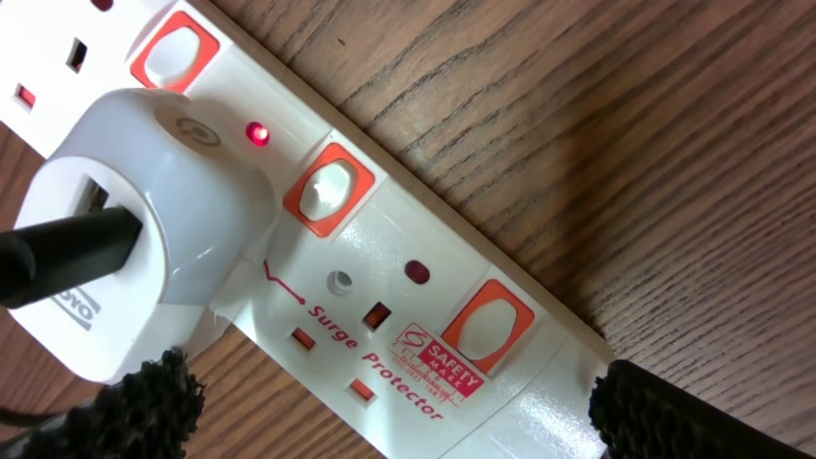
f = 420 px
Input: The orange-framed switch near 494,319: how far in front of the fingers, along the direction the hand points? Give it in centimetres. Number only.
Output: 1.5
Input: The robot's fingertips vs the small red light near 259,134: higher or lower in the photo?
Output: Lower.
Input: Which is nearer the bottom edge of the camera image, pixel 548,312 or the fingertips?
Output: The fingertips.
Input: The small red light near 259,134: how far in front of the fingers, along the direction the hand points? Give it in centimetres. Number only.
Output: 3.6
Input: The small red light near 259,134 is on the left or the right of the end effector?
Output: left
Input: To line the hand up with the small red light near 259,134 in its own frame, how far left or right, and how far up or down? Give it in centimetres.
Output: left by 3.8 and up by 4.9
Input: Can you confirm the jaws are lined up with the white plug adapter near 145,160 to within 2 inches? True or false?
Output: False.
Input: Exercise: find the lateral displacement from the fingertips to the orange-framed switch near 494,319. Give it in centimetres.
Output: right by 2.3
